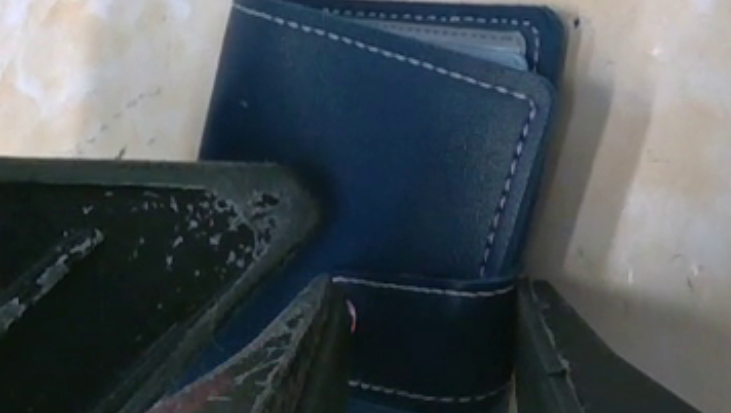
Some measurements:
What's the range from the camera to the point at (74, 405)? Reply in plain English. Maybe 13.7 cm.
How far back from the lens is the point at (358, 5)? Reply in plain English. 17.1 cm from the camera.
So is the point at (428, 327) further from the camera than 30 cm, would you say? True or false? False.
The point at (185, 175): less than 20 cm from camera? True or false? True.
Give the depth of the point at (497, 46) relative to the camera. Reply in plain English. The camera is 15.0 cm from the point at (497, 46).
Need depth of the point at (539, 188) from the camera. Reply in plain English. Somewhere near 15.2 cm.
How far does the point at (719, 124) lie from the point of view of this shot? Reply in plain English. Estimated at 13.2 cm.
